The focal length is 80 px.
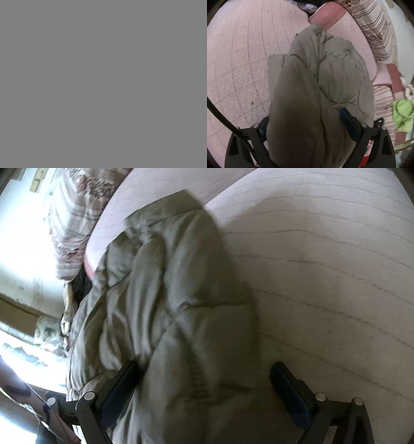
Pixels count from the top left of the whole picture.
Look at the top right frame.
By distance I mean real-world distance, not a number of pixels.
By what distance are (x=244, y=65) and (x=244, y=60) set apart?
0.010m

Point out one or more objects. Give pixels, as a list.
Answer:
- dark cable [222, 118]
- pale pink quilted bed cover [239, 51]
- lime green cloth [402, 114]
- olive-grey quilted puffer jacket [310, 80]

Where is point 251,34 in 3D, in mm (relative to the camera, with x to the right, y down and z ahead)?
(-125, -109, 107)

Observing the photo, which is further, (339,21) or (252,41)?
(339,21)

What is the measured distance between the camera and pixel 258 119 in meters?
0.097

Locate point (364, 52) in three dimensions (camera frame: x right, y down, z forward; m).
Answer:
(0.365, -0.228, 0.403)

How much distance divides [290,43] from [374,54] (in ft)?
2.178

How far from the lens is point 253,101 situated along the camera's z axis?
0.100 meters

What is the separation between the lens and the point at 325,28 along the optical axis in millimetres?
316

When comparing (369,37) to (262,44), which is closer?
(262,44)

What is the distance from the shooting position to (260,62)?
0.119 m

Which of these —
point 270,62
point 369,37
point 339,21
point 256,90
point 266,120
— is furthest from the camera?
point 369,37

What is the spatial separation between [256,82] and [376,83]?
38.38 inches

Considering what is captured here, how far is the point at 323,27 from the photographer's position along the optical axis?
31.3 centimetres

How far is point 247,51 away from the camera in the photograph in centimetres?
10.3

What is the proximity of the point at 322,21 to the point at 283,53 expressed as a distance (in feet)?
1.006

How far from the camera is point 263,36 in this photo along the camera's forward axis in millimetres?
127

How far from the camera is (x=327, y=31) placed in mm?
327
